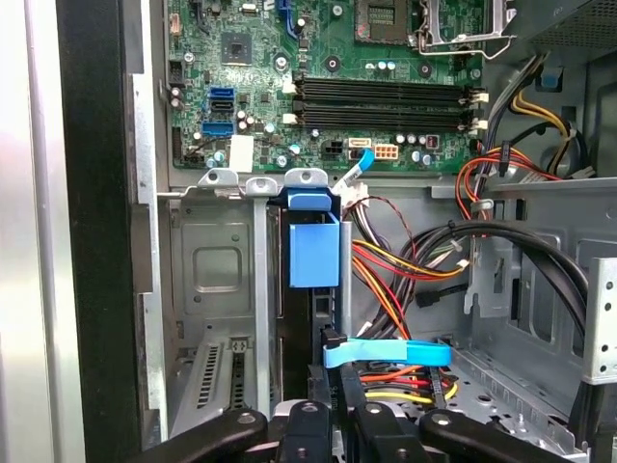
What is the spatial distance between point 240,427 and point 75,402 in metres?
0.273

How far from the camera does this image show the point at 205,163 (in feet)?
0.921

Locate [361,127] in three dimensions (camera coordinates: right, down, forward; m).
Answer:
(0.040, -0.083, 0.291)

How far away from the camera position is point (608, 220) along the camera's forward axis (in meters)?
0.202

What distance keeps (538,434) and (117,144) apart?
0.809ft

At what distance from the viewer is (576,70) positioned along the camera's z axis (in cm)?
33.1

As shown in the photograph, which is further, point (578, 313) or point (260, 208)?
point (578, 313)

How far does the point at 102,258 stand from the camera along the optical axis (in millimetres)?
127

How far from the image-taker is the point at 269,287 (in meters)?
0.158

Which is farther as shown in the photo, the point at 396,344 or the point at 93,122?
the point at 396,344

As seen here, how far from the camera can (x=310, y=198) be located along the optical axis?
14.6cm

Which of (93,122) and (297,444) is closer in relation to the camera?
(297,444)

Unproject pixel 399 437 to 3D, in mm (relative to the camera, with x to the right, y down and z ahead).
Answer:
(22, 48, 90)

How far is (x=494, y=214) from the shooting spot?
0.324 meters

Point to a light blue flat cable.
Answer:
(385, 353)

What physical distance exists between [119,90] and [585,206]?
241mm

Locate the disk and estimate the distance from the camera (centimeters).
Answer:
(314, 253), 15.5 centimeters

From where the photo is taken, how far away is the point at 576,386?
22.4 centimetres

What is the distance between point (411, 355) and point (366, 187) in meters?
0.171
